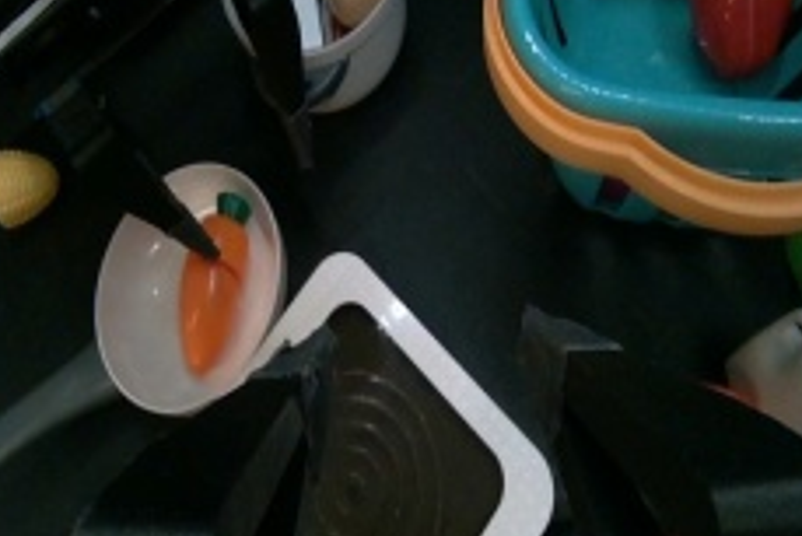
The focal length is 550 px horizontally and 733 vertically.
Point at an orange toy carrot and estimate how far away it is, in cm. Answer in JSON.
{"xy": [211, 292], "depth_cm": 31.8}
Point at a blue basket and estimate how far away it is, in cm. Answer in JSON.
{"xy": [635, 61], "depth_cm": 34.0}
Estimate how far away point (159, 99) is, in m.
0.402
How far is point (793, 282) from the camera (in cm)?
28.7
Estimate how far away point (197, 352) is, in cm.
31.5
